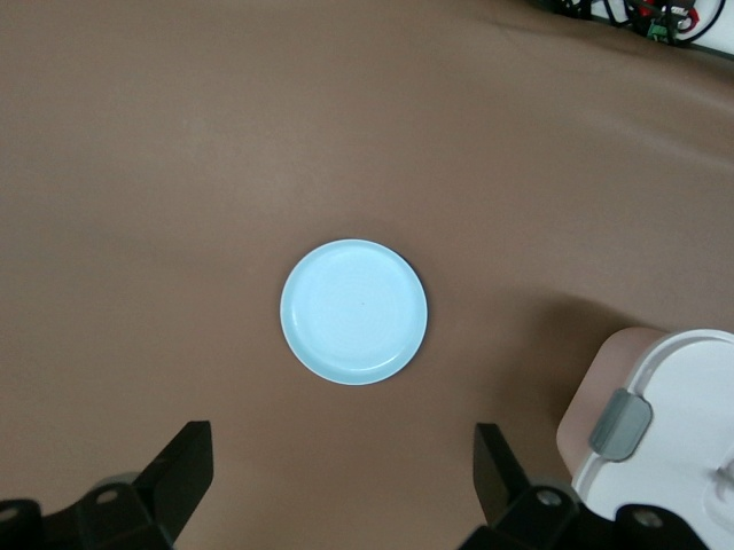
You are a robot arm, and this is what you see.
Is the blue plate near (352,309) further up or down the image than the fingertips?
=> up
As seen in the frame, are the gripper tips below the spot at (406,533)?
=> nope
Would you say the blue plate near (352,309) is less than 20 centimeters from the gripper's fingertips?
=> nope
